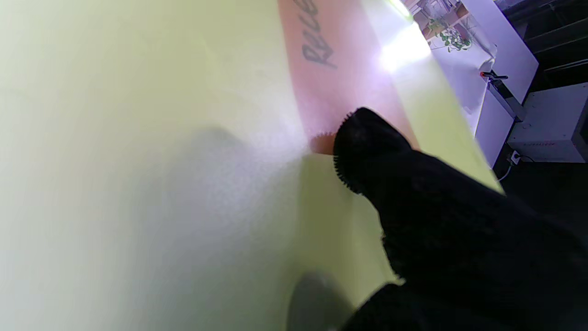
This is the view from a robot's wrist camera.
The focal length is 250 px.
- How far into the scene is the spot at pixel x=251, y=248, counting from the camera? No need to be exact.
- ~3 inches
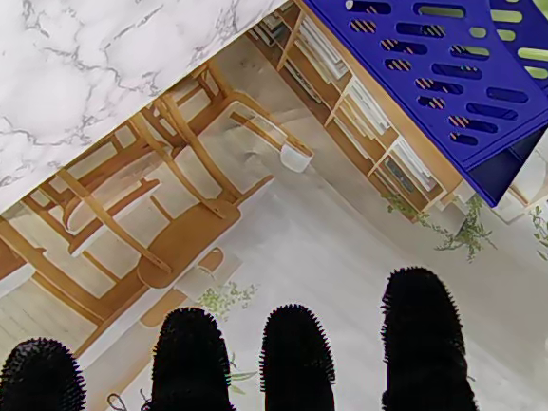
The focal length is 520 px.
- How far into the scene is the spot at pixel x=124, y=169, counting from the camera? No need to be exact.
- ~28 inches
